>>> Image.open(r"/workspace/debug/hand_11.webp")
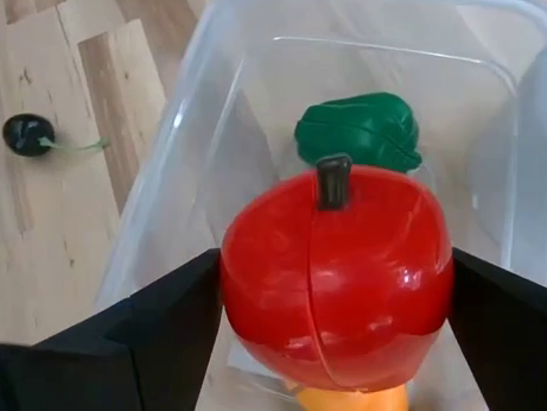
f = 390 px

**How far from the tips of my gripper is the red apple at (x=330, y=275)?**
3.2 centimetres

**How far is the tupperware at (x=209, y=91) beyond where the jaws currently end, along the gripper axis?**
13.5 centimetres

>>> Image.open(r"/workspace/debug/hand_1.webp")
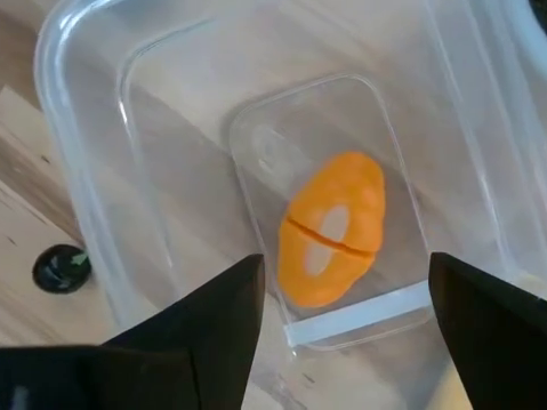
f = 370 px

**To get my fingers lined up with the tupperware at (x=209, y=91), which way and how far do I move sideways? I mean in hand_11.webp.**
left 6.3 centimetres

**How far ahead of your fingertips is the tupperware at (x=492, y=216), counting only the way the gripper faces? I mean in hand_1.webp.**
6.5 centimetres

